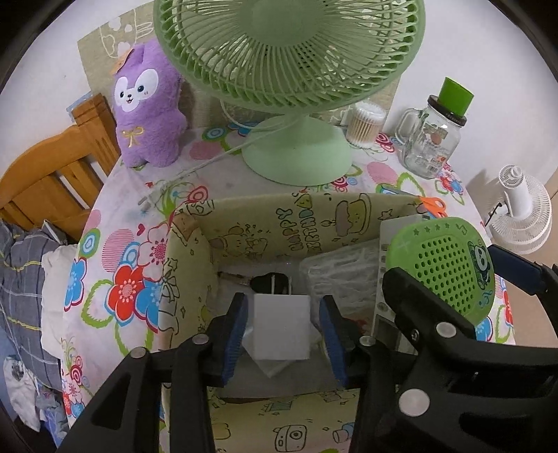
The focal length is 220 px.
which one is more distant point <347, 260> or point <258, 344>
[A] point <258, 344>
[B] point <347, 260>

B

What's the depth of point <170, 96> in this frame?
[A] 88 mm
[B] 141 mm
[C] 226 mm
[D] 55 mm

C

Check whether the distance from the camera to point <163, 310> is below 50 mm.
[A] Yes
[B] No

B

